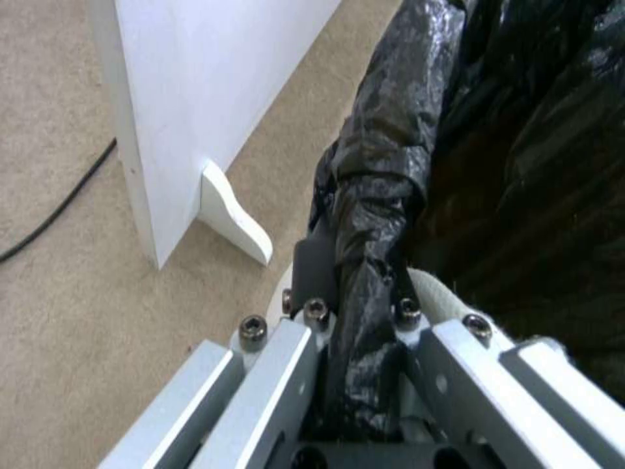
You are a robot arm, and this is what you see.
Under 30 inches from the camera, point (188, 216)? Write 1 for yes and 0 for no. Answer: 1
Find the real distance, not the image one, between point (180, 417) and point (362, 38). Answer: 38.3 inches
If I'm looking through this camera, how far away is point (160, 422)? Answer: 2.6 inches
